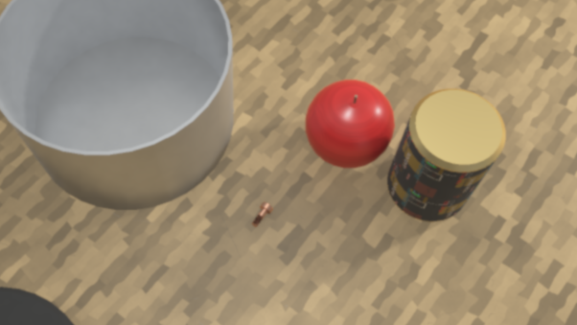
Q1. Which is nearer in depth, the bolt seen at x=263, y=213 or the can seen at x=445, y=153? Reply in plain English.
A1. That's the can.

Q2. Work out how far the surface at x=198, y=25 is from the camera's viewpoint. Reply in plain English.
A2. I'd say 0.631 m.

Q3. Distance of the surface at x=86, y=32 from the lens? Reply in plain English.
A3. Depth: 0.653 m.

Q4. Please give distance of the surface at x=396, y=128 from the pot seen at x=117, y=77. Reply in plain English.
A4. Somewhere around 0.278 m.

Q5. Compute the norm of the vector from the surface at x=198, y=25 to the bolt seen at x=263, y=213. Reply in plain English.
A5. Approximately 0.188 m.

